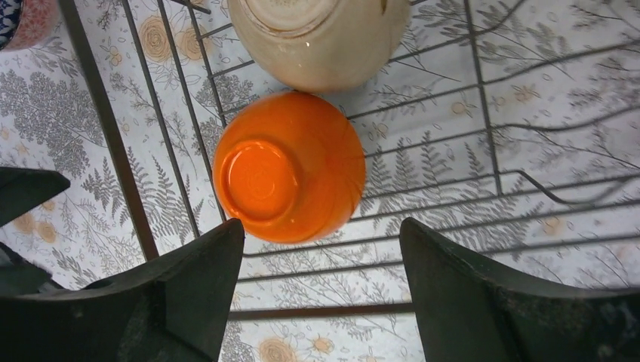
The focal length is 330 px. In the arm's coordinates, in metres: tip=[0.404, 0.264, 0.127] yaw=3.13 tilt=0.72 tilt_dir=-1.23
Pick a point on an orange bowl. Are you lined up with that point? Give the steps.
Orange bowl: at (290, 156)
Spot straight below the gripper: (358, 186)
Offset right in the image ≈ -0.033 m
Offset up in the image ≈ 0.025 m
Image right, in the arm's axes = (cos(yaw), sin(yaw)) = (cos(3.13), sin(3.13)) = (-1.000, 0.012)
Image up, in the arm's axes = (-sin(yaw), cos(yaw)) = (-0.012, -1.000)
Move = offset right · image right + offset up · image up = -0.033 · (-1.000, 0.012) + 0.025 · (-0.012, -1.000) = (0.033, -0.025) m
Goal = tip + move = (0.404, 0.264) + (0.033, -0.025) = (0.437, 0.239) m
Length of the move = √(0.033² + (-0.025)²) = 0.041 m
Lined up (within 0.02 m)? 0.041 ≥ 0.02, so no
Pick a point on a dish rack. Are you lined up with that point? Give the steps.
Dish rack: at (583, 204)
Spot straight below the gripper: (358, 186)
Offset right in the image ≈ 0.152 m
Offset up in the image ≈ -0.012 m
Image right, in the arm's axes = (cos(yaw), sin(yaw)) = (cos(3.13), sin(3.13)) = (-1.000, 0.012)
Image up, in the arm's axes = (-sin(yaw), cos(yaw)) = (-0.012, -1.000)
Move = offset right · image right + offset up · image up = 0.152 · (-1.000, 0.012) + (-0.012) · (-0.012, -1.000) = (-0.152, 0.014) m
Goal = tip + move = (0.404, 0.264) + (-0.152, 0.014) = (0.252, 0.278) m
Length of the move = √((-0.152)² + 0.014²) = 0.153 m
Lined up (within 0.02 m)? 0.153 ≥ 0.02, so no
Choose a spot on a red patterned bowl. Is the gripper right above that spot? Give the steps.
Red patterned bowl: at (29, 33)
Spot straight below the gripper: (358, 186)
Offset right in the image ≈ -0.281 m
Offset up in the image ≈ 0.120 m
Image right, in the arm's axes = (cos(yaw), sin(yaw)) = (cos(3.13), sin(3.13)) = (-1.000, 0.012)
Image up, in the arm's axes = (-sin(yaw), cos(yaw)) = (-0.012, -1.000)
Move = offset right · image right + offset up · image up = -0.281 · (-1.000, 0.012) + 0.120 · (-0.012, -1.000) = (0.280, -0.123) m
Goal = tip + move = (0.404, 0.264) + (0.280, -0.123) = (0.684, 0.141) m
Length of the move = √(0.280² + (-0.123)²) = 0.306 m
Lined up (within 0.02 m)? 0.306 ≥ 0.02, so no
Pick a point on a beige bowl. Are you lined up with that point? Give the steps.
Beige bowl: at (321, 41)
Spot straight below the gripper: (358, 186)
Offset right in the image ≈ -0.012 m
Offset up in the image ≈ 0.087 m
Image right, in the arm's axes = (cos(yaw), sin(yaw)) = (cos(3.13), sin(3.13)) = (-1.000, 0.012)
Image up, in the arm's axes = (-sin(yaw), cos(yaw)) = (-0.012, -1.000)
Move = offset right · image right + offset up · image up = -0.012 · (-1.000, 0.012) + 0.087 · (-0.012, -1.000) = (0.011, -0.087) m
Goal = tip + move = (0.404, 0.264) + (0.011, -0.087) = (0.415, 0.177) m
Length of the move = √(0.011² + (-0.087)²) = 0.088 m
Lined up (within 0.02 m)? 0.088 ≥ 0.02, so no
